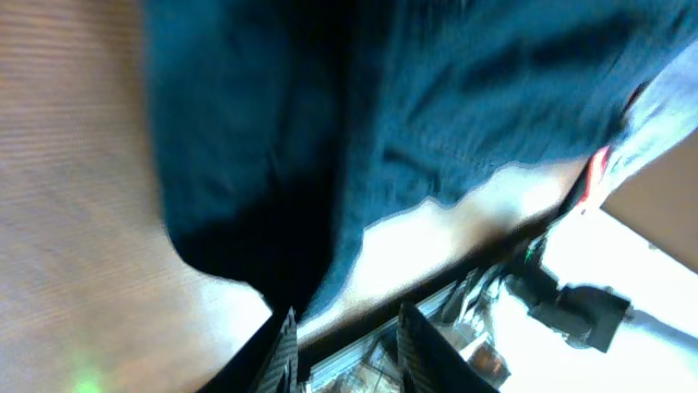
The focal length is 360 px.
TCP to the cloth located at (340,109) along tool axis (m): 0.075
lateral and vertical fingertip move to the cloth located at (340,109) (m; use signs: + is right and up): [-0.003, 0.041]
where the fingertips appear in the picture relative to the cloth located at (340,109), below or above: below
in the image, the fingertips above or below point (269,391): above
